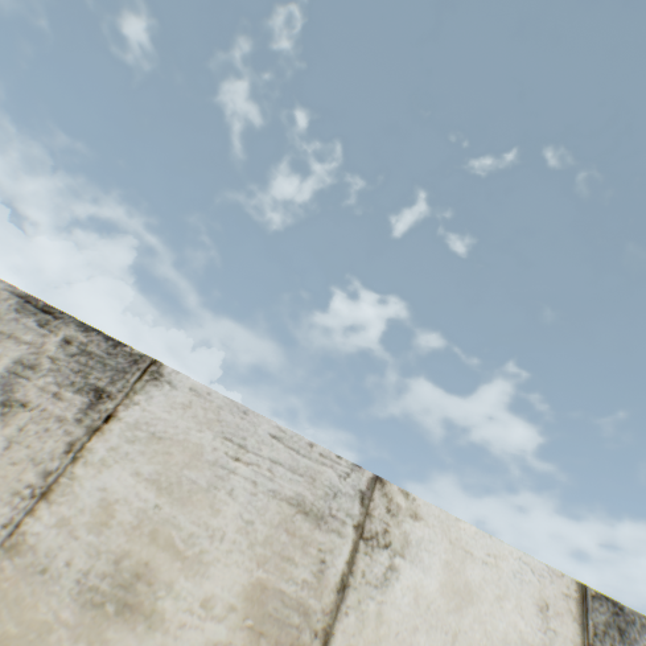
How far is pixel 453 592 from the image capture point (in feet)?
6.31

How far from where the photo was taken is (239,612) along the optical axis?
5.45 feet

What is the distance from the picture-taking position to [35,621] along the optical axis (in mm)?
1497

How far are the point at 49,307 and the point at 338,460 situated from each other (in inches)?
59.9

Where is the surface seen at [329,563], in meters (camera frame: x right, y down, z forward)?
(0.04, 1.02, 1.84)

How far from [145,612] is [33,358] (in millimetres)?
1106

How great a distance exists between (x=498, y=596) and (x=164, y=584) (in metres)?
1.48

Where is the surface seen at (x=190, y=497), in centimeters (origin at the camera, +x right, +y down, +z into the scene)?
(-53, 72, 182)

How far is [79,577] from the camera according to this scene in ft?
5.20

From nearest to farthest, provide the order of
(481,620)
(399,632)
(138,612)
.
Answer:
(138,612)
(399,632)
(481,620)

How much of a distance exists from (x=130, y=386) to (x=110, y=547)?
24.9 inches

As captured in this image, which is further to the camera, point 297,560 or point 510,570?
point 510,570

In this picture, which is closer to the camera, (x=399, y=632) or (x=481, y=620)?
(x=399, y=632)

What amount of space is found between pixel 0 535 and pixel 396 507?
1541 millimetres

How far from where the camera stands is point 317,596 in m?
1.76

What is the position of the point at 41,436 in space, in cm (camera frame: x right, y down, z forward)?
(-108, 44, 178)

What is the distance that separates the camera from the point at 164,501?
1.78 metres

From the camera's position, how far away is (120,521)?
1706 millimetres

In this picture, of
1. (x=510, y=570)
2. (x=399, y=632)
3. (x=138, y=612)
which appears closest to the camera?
(x=138, y=612)

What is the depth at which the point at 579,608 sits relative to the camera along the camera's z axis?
206 centimetres

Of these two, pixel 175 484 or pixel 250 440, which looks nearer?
pixel 175 484

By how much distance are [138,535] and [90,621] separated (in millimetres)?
270

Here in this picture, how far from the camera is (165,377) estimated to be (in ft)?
6.72
